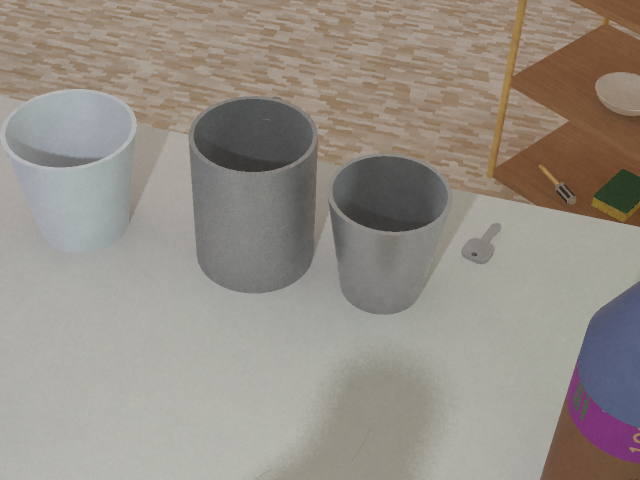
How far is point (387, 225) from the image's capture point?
2.230ft

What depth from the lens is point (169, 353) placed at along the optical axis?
2.072ft

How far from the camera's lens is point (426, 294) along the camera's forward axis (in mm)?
675

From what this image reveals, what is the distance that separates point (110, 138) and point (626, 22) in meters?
1.044

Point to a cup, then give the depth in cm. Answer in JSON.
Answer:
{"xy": [387, 205], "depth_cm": 67.1}

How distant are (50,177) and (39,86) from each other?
150.3 cm

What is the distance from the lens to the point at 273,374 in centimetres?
62.2

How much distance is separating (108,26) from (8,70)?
9.73 inches

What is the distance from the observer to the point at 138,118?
1.993 meters

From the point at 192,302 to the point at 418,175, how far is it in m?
0.164

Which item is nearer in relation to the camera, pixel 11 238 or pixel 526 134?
pixel 11 238

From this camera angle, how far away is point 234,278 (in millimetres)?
663

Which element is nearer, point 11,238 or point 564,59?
point 11,238

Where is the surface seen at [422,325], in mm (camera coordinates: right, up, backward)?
(65, -54, -655)

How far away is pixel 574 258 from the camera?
70.3 centimetres

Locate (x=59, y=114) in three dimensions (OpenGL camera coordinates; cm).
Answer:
(-17.4, 8.4, -69.2)

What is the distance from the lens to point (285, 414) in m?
0.601

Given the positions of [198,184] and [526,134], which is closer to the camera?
[198,184]
